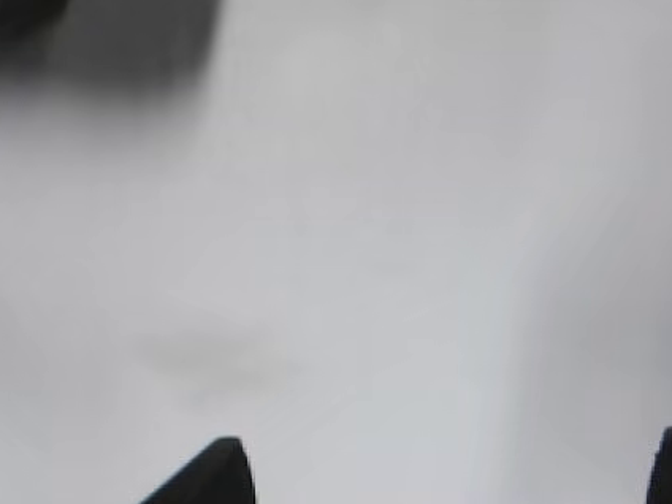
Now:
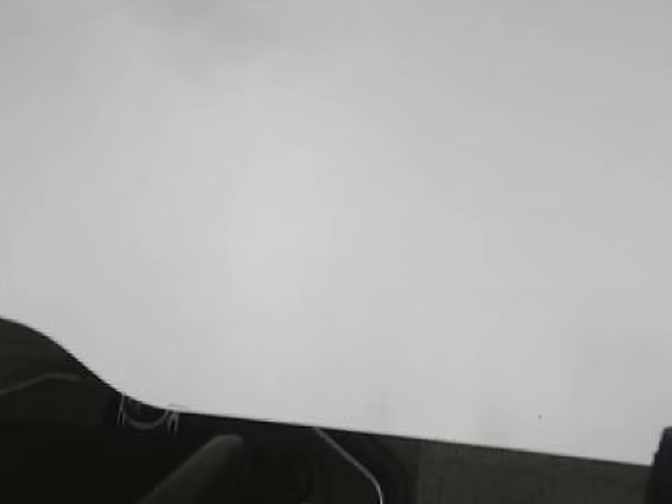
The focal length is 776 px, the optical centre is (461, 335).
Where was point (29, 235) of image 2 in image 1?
[52, 500]
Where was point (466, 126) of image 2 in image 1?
[442, 418]
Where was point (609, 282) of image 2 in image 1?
out of view
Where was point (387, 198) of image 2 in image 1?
[369, 481]
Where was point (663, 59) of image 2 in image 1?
[634, 366]
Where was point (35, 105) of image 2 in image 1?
[37, 381]
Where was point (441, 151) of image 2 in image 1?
[418, 440]
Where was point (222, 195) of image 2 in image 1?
hidden
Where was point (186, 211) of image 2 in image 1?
hidden
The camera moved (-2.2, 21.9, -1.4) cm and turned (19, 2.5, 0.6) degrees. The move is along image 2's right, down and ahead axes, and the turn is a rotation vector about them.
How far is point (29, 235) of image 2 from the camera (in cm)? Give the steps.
Match in image 1: (52, 500)
Lens distortion: small
Corrected for the turn = (52, 500) rotated by (-19, -2.5, -0.6) degrees = (-53, 816)
Shift in y = 816 - 235 = 581 px
Pixels from centre = 816 - 335 = 481 px
Depth = (focal length × move down - pixels from centre × move ahead) / shift = (776 × 21.9 - 481 × (-1.4)) / 581 = (16994.4 - (-673.4)) / 581 = 17667.8 / 581 = 30.4 cm
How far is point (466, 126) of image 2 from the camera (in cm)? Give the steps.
Match in image 1: (442, 418)
Lens distortion: small
Corrected for the turn = (442, 418) rotated by (-19, -2.5, -0.6) degrees = (407, 700)
Shift in y = 700 - 126 = 574 px
Pixels from centre = 700 - 335 = 365 px
Depth = (focal length × move down - pixels from centre × move ahead) / shift = (776 × 21.9 - 365 × (-1.4)) / 574 = (16994.4 - (-511)) / 574 = 17505.4 / 574 = 30.5 cm
